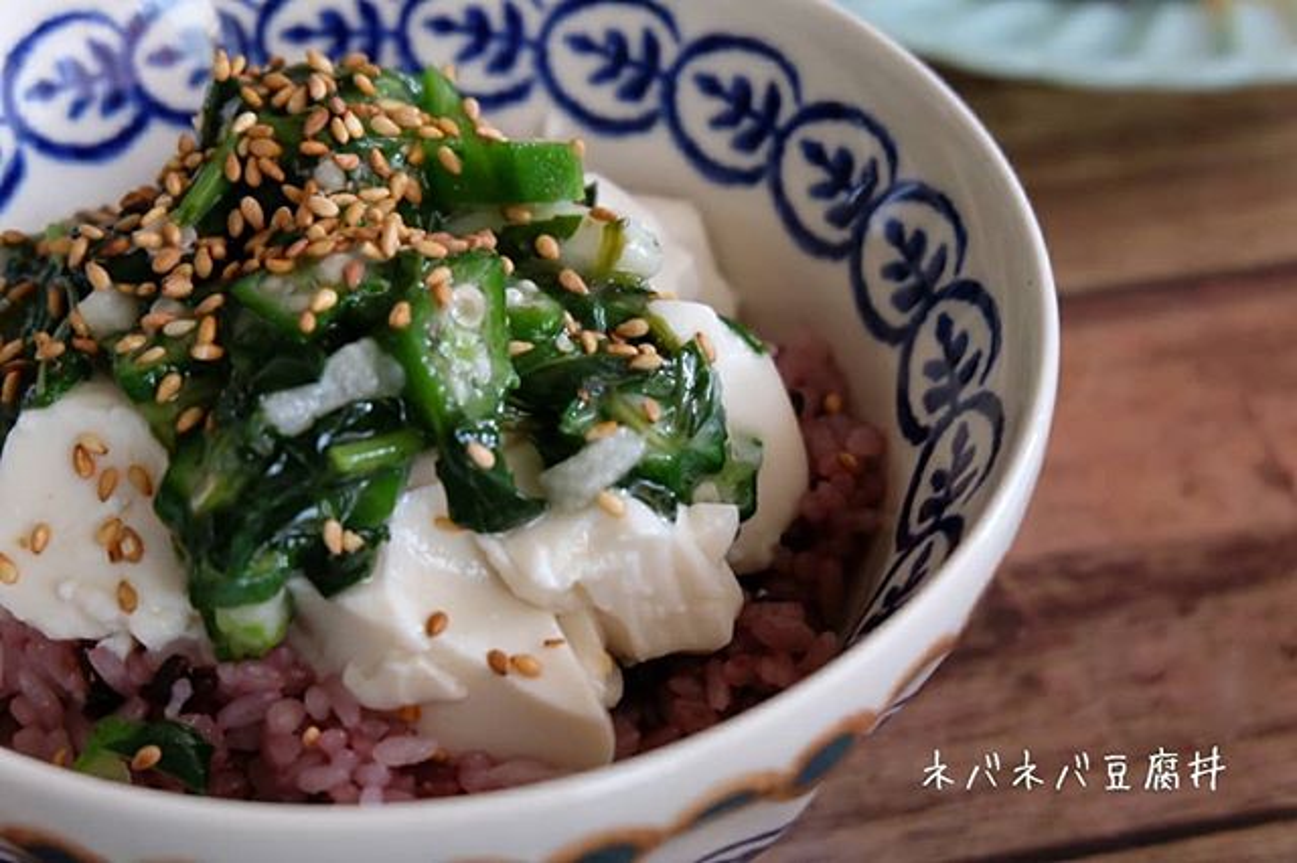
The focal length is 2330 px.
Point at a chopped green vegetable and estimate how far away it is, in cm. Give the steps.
Location: (454, 343)
Endpoints: (444, 438), (456, 258)
Apparent size = sqrt((456 - 444)**2 + (438 - 258)**2) = 180 px
Actual size ~ 2.1 cm
Distance from the camera = focal length * actual size / apparent size = 2330 * 2.1 / 180 = 27.2 cm
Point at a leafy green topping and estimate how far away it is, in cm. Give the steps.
Location: (138, 738)
Endpoints: (86, 746), (209, 756)
Apparent size = sqrt((209 - 86)**2 + (756 - 746)**2) = 123 px
Actual size ~ 1.4 cm
Distance from the camera = focal length * actual size / apparent size = 2330 * 1.4 / 123 = 26.5 cm
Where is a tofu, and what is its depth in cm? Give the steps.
Location: (461, 649)
Endpoints: (298, 580), (611, 750)
Apparent size = sqrt((611 - 298)**2 + (750 - 580)**2) = 356 px
Actual size ~ 4.2 cm
Distance from the camera = focal length * actual size / apparent size = 2330 * 4.2 / 356 = 27.5 cm
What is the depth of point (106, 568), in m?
0.275
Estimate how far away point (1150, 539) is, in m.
0.352
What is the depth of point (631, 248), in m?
0.302
